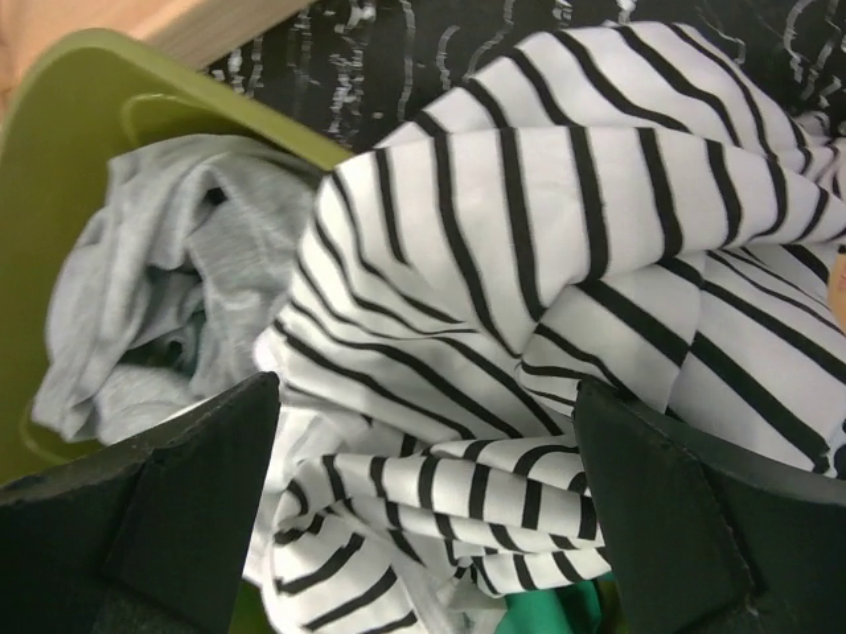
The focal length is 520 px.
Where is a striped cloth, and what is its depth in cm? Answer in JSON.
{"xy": [583, 214], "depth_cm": 12.2}
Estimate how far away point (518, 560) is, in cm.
19.7
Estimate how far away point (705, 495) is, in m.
0.078
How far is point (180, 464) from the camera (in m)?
0.093
